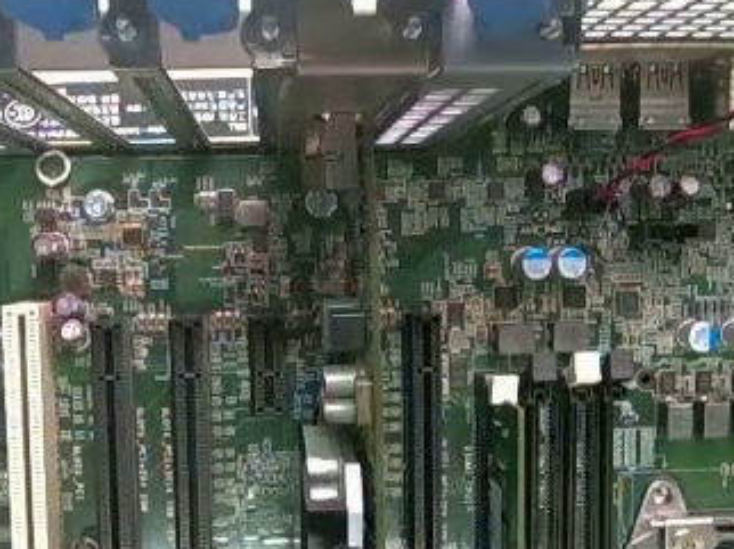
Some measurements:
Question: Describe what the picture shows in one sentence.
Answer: The picture shows the inside of a computer with a green circuit board carrying dark expansion slots, one cream-coloured slot, capacitors and other components, below a metal case panel.

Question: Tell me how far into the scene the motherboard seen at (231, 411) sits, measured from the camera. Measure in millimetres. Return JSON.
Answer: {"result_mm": 237}

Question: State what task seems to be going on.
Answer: Someone or something appears to be inspecting or working on the inside of an open computer.

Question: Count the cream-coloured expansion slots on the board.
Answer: One

